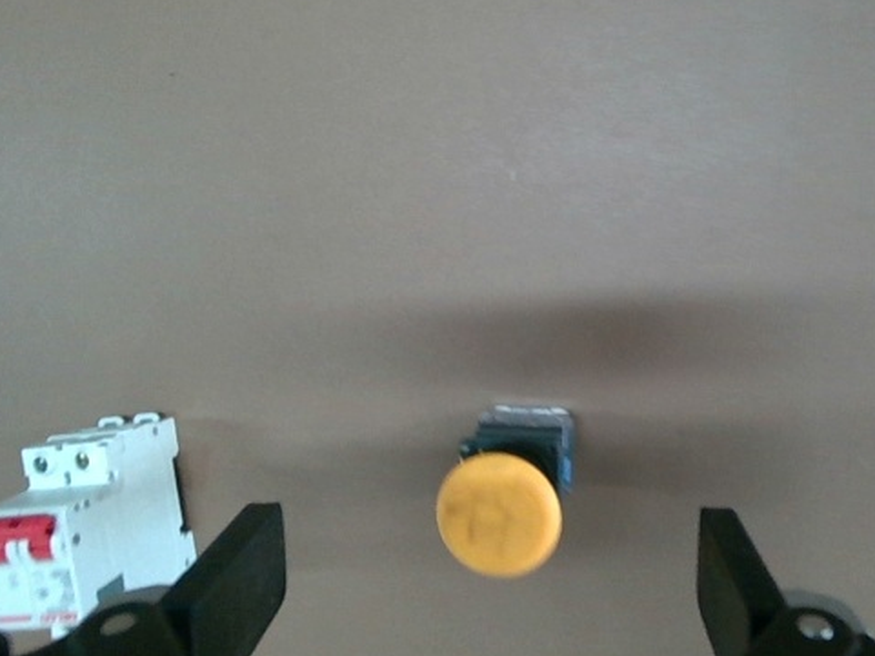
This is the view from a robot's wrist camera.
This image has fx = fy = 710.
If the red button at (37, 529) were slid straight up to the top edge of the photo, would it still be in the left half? Yes.
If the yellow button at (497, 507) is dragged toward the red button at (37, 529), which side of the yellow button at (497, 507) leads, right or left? Left.
